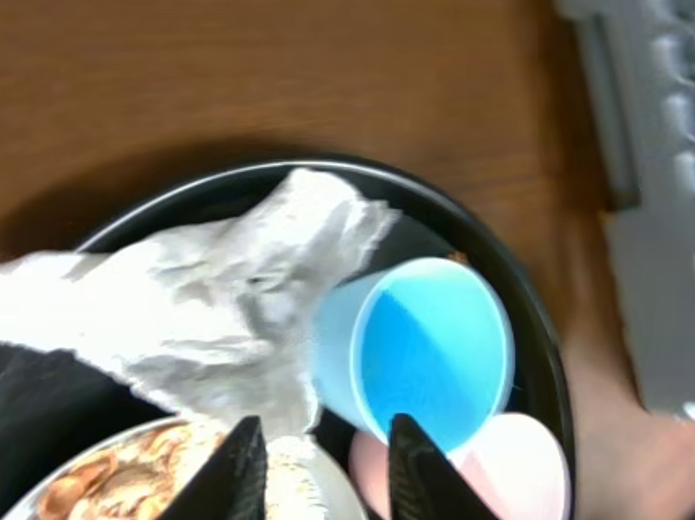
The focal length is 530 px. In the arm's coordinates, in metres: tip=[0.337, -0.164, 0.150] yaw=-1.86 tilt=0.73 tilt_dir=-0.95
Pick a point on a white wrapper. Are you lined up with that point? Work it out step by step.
White wrapper: at (180, 311)
Where the gripper would land if lowered vertically: (165, 365)
Offset right in the image ~ 0.006 m
Offset up in the image ~ 0.022 m
Image right, in the arm's axes = (cos(yaw), sin(yaw)) = (cos(-1.86), sin(-1.86)) = (-0.285, -0.958)
Image up, in the arm's axes = (-sin(yaw), cos(yaw)) = (0.958, -0.285)
Move = offset right * image right + offset up * image up = 0.006 * (-0.285, -0.958) + 0.022 * (0.958, -0.285) = (0.019, -0.012) m
New position = tip + move = (0.337, -0.164) + (0.019, -0.012) = (0.356, -0.176) m
Length of the move = sqrt(0.019**2 + (-0.012)**2) = 0.022 m
Lined up (within 0.02 m)? 0.022 >= 0.02, so no
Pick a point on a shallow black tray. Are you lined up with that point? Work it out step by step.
Shallow black tray: at (29, 407)
Where the gripper would land if lowered vertically: (165, 365)
Offset right in the image ~ -0.049 m
Offset up in the image ~ -0.017 m
Image right, in the arm's axes = (cos(yaw), sin(yaw)) = (cos(-1.86), sin(-1.86)) = (-0.285, -0.958)
Image up, in the arm's axes = (-sin(yaw), cos(yaw)) = (0.958, -0.285)
Move = offset right * image right + offset up * image up = -0.049 * (-0.285, -0.958) + (-0.017) * (0.958, -0.285) = (-0.002, 0.052) m
New position = tip + move = (0.337, -0.164) + (-0.002, 0.052) = (0.335, -0.112) m
Length of the move = sqrt((-0.002)**2 + 0.052**2) = 0.052 m
Lined up (within 0.02 m)? 0.052 >= 0.02, so no
